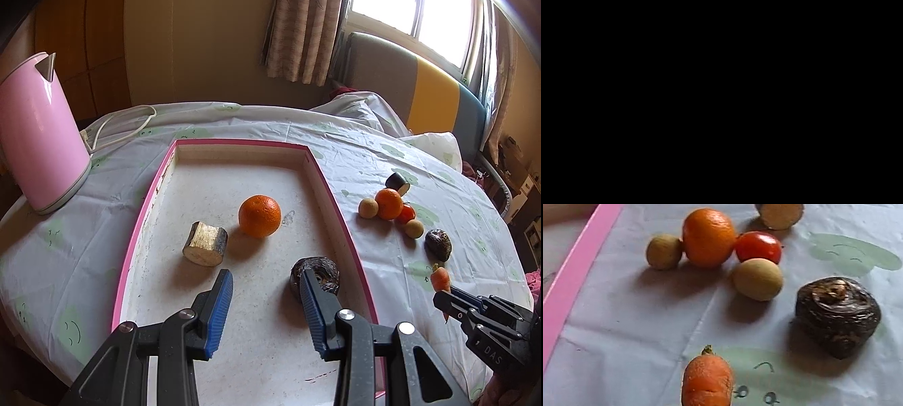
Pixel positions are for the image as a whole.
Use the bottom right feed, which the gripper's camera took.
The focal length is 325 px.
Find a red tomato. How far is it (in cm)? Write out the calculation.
Position in the image: (758, 247)
Edge pixels: (735, 245), (782, 248)
Size in the image = sqrt((782 - 735)^2 + (248 - 245)^2) = 47 px
Real size ≈ 3.0 cm
Distance = focal length * real size / size in the image = 325 * 3.0 / 47 = 20.7 cm
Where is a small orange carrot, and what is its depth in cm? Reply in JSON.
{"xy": [705, 405], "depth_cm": 11.7}
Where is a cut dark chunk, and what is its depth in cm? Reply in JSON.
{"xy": [777, 204], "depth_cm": 22.1}
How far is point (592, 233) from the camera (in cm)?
24.3
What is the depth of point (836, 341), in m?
0.149
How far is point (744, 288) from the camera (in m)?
0.188
